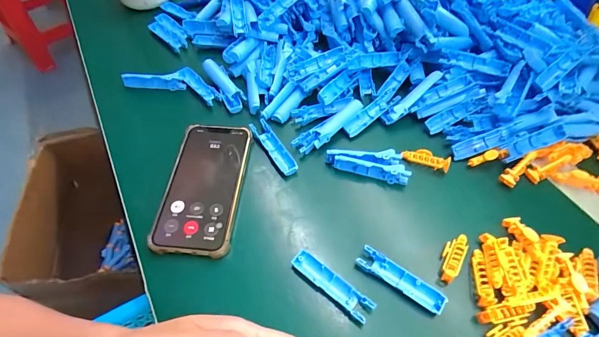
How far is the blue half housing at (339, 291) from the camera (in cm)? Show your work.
Edges: (291, 262), (366, 320)
Physical size across the view ~ 8.0 cm
Apparent size = sqrt((366 - 291)**2 + (320 - 262)**2) = 95 px
Focal length ~ 350 px
Depth = focal length * physical size / apparent size = 350 * 8.0 / 95 = 29.5 cm
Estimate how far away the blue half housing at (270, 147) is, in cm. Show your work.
Edges: (251, 123), (291, 175)
Physical size across the view ~ 7.2 cm
Apparent size = sqrt((291 - 251)**2 + (175 - 123)**2) = 66 px
Depth = focal length * physical size / apparent size = 350 * 7.2 / 66 = 38.2 cm
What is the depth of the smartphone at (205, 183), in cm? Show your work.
Edges: (212, 125), (185, 253)
Physical size across the view ~ 13.3 cm
Apparent size = sqrt((212 - 185)**2 + (253 - 125)**2) = 131 px
Depth = focal length * physical size / apparent size = 350 * 13.3 / 131 = 35.5 cm
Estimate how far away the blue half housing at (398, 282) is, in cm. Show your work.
Edges: (358, 257), (443, 310)
Physical size across the view ~ 8.5 cm
Apparent size = sqrt((443 - 358)**2 + (310 - 257)**2) = 100 px
Depth = focal length * physical size / apparent size = 350 * 8.5 / 100 = 29.8 cm
